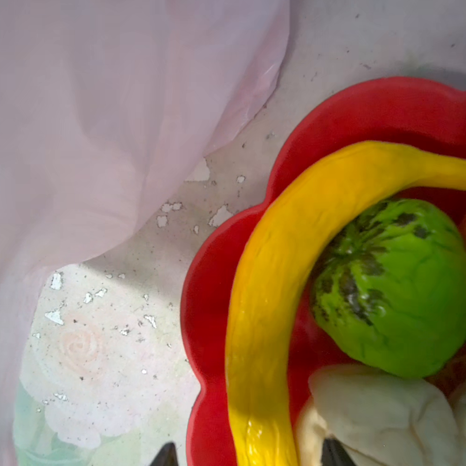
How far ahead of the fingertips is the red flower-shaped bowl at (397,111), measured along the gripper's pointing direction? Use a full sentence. The approach-axis offset between the TCP and the red flower-shaped bowl at (397,111) is 3.4 inches.
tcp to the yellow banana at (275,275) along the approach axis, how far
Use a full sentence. Ignoring sideways offset, the yellow banana at (275,275) is ahead of the fingertips along the gripper's axis by 1.9 inches.
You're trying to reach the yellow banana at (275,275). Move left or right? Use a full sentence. To reach the yellow banana at (275,275), the hand has to go right.
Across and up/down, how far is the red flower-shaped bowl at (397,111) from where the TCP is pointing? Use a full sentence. The planar move that aligns the end effector with the red flower-shaped bowl at (397,111) is 2.6 inches right and 3.4 inches up.
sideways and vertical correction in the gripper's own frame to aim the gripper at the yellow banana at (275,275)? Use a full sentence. To line the gripper up with the yellow banana at (275,275) in its own frame, it should move 0.5 inches right and 1.3 inches up.
